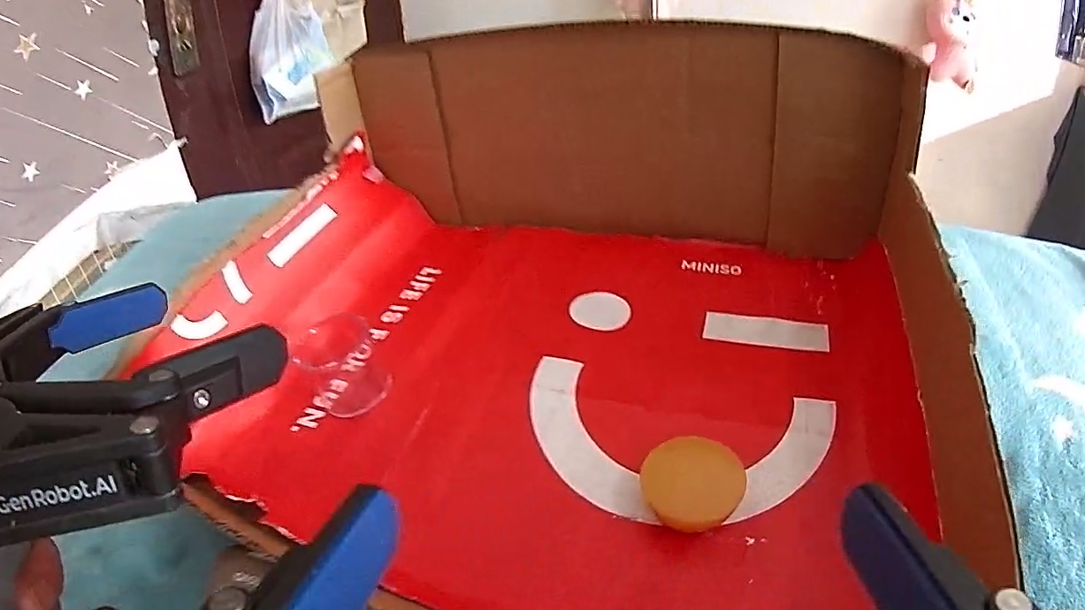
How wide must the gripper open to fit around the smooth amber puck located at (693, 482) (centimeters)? 3.7 cm.
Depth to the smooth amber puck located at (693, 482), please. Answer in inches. 7.3 in.
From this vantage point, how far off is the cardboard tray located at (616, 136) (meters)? 0.305 m.
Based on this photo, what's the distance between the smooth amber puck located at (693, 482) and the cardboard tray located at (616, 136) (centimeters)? 20.9 cm.
